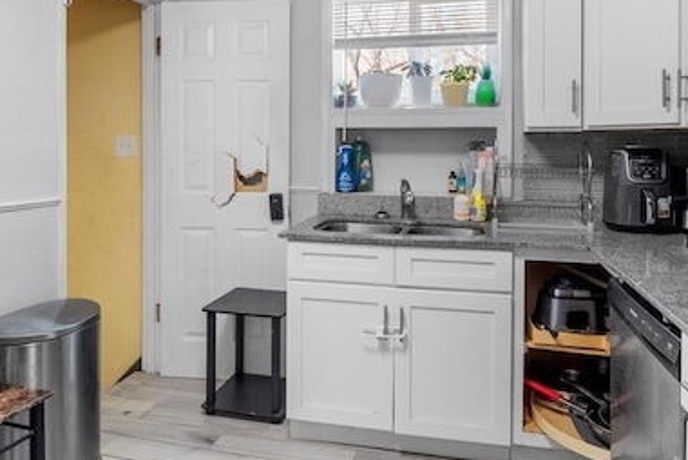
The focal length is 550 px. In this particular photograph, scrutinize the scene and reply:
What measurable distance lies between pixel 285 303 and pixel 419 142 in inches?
41.9

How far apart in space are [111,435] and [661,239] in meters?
2.46

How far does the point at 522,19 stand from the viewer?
2555mm

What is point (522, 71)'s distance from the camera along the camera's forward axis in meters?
2.58

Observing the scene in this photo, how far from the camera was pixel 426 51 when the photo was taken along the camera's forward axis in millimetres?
2778

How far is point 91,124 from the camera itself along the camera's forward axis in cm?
308

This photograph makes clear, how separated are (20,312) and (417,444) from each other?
5.43 ft

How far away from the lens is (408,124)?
106 inches

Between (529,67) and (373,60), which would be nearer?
(529,67)

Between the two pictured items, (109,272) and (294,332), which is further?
(109,272)

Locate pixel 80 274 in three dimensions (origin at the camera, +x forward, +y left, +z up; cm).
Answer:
(318, 150, -24)

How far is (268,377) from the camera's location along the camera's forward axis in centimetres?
308

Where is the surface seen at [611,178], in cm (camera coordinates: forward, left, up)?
(234, -114, 23)

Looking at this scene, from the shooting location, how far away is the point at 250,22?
286cm

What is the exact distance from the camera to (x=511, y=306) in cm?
223

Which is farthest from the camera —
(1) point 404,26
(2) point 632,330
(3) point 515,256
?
(1) point 404,26

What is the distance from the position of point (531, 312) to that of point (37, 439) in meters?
1.84

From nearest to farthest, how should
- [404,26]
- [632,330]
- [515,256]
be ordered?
[632,330]
[515,256]
[404,26]

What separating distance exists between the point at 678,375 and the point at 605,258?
638 millimetres

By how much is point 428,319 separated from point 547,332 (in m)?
0.47

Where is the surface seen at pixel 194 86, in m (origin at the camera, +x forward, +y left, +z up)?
(2.96, 0.82, 0.80)

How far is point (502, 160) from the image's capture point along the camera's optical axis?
270cm

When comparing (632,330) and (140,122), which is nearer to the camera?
(632,330)
